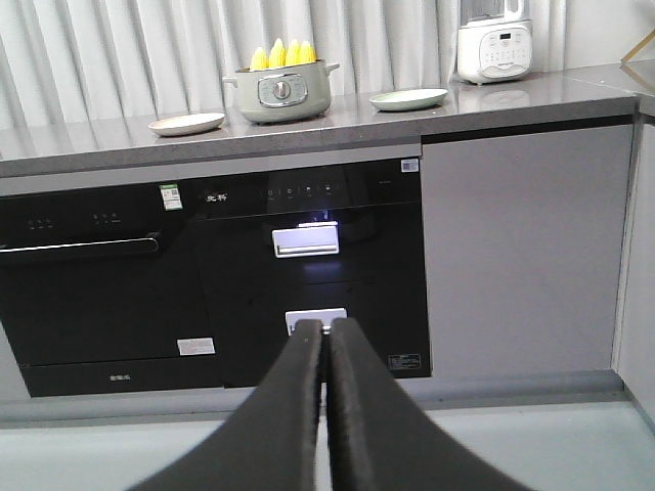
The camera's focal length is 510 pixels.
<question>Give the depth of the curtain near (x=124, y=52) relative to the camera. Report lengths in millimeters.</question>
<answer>1741</answer>
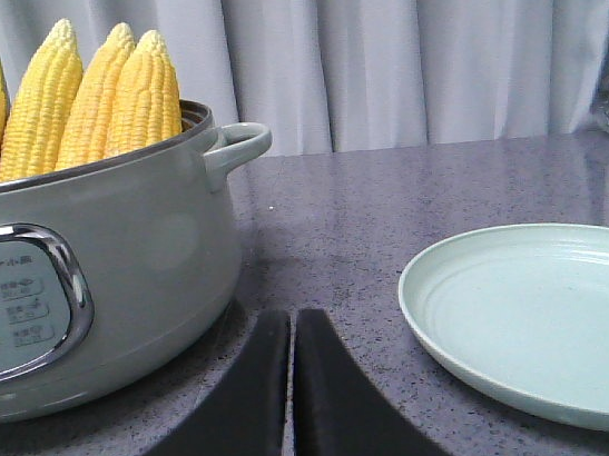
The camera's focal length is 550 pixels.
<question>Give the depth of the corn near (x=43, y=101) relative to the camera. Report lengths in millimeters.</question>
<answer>392</answer>
